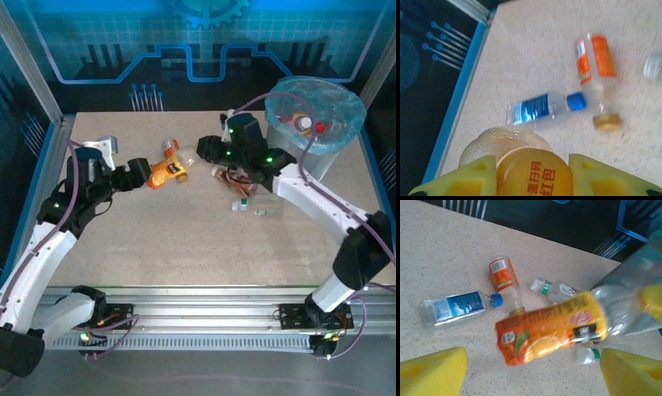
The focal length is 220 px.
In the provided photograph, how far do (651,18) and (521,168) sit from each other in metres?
0.388

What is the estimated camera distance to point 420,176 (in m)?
0.665

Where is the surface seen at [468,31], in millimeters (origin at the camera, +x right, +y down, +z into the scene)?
(-217, -232, 744)

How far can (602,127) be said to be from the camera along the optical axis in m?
0.334

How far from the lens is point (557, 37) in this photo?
1.593 ft

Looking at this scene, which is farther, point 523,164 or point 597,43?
point 597,43

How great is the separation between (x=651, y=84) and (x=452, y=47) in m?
0.599

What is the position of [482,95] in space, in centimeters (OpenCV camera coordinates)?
(-13.3, -0.6, 59.5)

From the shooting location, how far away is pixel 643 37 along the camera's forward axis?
36.0cm

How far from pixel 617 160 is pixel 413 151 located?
57.5 centimetres

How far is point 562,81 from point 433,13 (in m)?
0.476

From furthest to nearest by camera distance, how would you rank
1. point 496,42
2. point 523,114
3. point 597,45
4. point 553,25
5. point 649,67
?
point 496,42 → point 553,25 → point 523,114 → point 597,45 → point 649,67

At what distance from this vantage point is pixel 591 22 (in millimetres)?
439

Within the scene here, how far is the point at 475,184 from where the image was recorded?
7.2cm

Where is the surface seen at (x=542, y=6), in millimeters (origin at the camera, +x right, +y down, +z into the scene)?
(30, -241, 556)

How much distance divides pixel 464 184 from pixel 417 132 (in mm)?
661

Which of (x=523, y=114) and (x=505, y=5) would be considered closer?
(x=523, y=114)

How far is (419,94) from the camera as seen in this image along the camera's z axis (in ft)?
2.102

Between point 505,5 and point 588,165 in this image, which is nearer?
point 588,165

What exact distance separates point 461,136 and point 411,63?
0.255 m

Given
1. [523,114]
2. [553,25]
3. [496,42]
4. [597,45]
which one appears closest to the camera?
[597,45]

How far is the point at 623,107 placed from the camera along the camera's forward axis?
34.7 cm

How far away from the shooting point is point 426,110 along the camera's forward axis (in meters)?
0.660
